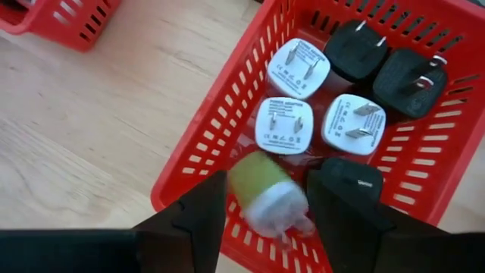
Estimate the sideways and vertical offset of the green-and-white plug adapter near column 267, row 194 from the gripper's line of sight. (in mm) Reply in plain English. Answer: Needs 1 millimeter to the left and 4 millimeters down to point at the green-and-white plug adapter near column 267, row 194.
